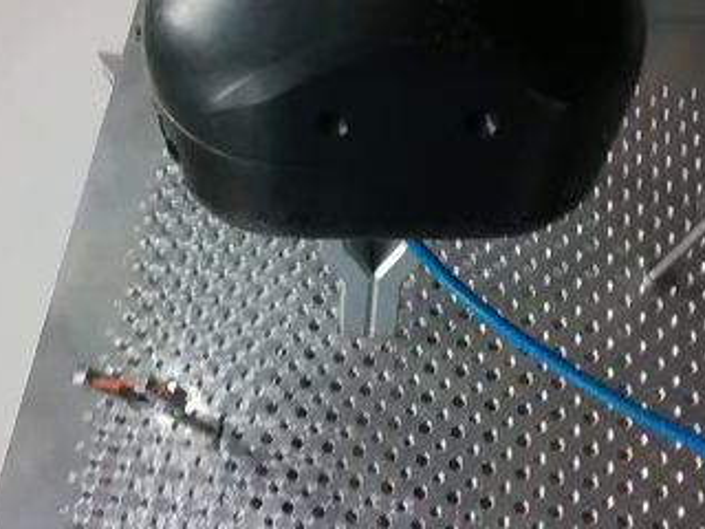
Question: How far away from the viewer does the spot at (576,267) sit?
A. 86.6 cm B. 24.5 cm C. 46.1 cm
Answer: C

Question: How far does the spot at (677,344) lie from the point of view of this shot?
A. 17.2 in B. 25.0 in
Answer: A

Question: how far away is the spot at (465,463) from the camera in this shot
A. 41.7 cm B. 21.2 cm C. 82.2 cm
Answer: A

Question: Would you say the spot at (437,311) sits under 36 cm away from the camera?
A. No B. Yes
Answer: A

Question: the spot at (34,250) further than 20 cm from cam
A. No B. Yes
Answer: B

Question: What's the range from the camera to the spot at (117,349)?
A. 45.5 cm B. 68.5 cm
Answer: A

